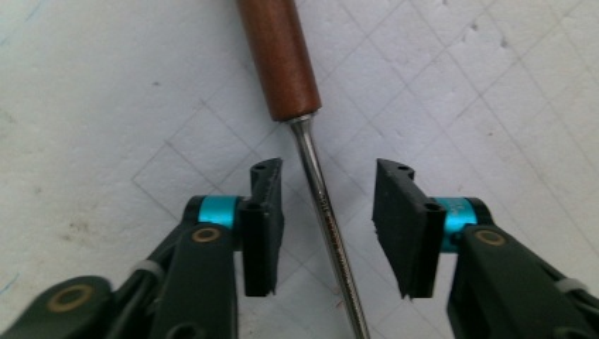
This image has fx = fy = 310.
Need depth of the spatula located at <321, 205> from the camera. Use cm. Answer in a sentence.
The spatula located at <321, 205> appears at a camera distance of 10.8 centimeters.
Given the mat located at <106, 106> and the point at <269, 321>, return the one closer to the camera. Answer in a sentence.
The mat located at <106, 106> and the point at <269, 321> differ in depth, and the closer of them is the mat located at <106, 106>.
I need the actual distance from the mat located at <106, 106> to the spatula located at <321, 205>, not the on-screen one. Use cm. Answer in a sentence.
In the real scene, the mat located at <106, 106> and the spatula located at <321, 205> are separated by 8.3 centimeters, point to point.
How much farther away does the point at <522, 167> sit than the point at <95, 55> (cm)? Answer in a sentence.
Subtracting the depth of the point at <95, 55> from that of the point at <522, 167> gives 2.7 centimeters.
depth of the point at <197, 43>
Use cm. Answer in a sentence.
From the look of it, the point at <197, 43> is 10.5 centimeters from the camera.
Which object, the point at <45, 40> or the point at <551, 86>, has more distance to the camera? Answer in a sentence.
In this photo, of the point at <45, 40> and the point at <551, 86>, the more distant one is the point at <551, 86>.
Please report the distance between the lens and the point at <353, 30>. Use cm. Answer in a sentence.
From the lens, the point at <353, 30> is about 10.9 centimeters away.
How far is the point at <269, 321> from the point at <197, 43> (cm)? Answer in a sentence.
The point at <269, 321> and the point at <197, 43> are 11.5 centimeters apart.
